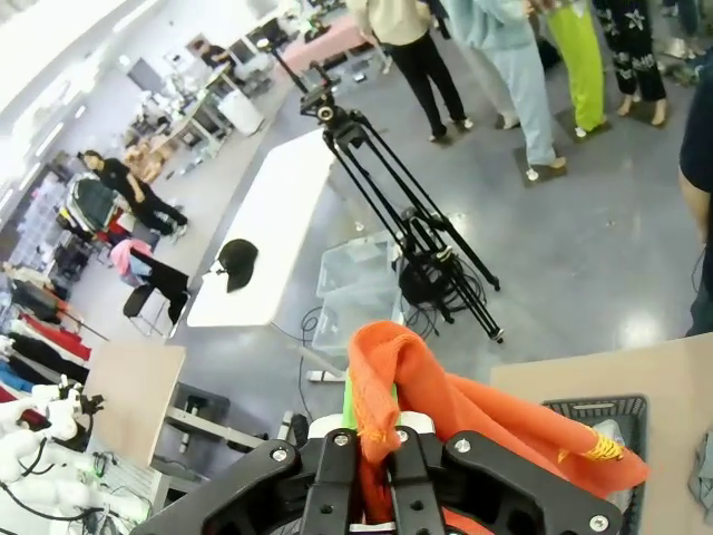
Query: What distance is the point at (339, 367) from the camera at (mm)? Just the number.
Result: 2350
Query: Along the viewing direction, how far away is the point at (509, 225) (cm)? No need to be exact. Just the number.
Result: 217
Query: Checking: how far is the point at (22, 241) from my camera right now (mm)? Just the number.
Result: 5049
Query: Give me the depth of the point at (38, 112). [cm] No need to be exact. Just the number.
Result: 447
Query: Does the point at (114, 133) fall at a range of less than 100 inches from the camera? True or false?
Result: False.
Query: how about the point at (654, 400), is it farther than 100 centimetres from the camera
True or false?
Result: False.
